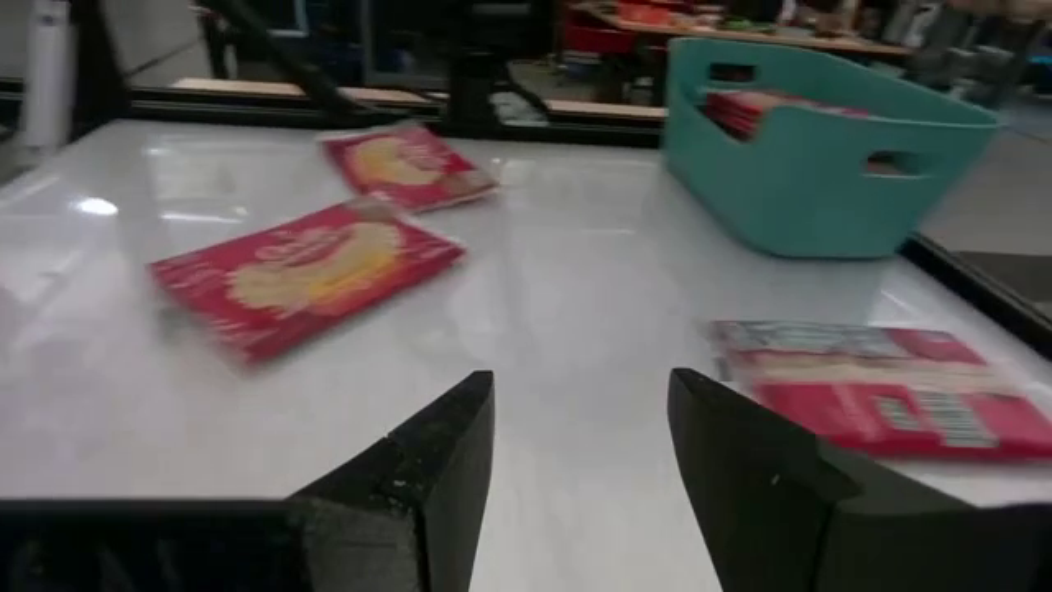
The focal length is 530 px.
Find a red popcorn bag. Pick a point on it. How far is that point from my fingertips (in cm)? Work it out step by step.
Where the fingertips would meet: at (580, 389), depth ≈ 10.9 cm
Red popcorn bag: at (283, 280), depth ≈ 31.0 cm
Ahead = object depth − fingertip depth = 31.0 − 10.9 = 20.1 cm
Right of the fingertips ≈ -15.4 cm
Down from the fingertips ≈ -2.9 cm
Distance = √(ahead² + right² + down²) = √(20.1² + (-15.4)² + (-2.9)²) = 25.5 cm
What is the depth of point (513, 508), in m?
0.219
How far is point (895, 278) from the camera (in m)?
0.417
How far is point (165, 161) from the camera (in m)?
0.453
